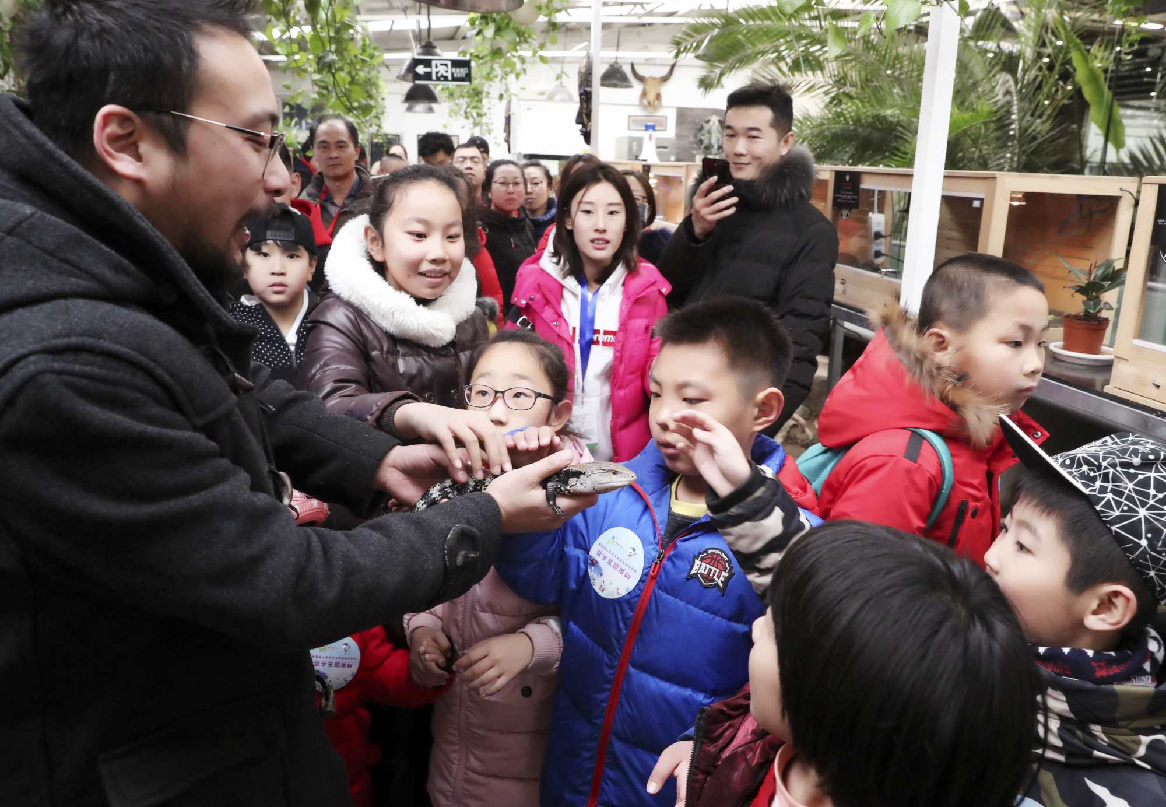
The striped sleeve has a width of 0.11 m.
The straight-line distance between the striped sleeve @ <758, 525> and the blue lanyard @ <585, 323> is 1.02 m.
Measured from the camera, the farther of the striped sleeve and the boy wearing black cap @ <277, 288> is the boy wearing black cap.
